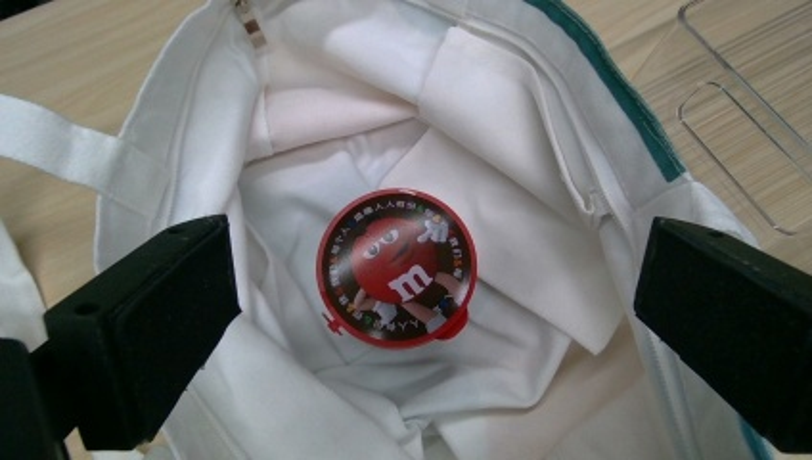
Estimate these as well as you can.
Width-wise, the round red-rimmed candy tin comes in at 6.3 centimeters.
In terms of distance to the camera, between the round red-rimmed candy tin and the tote bag the larger belongs to the tote bag.
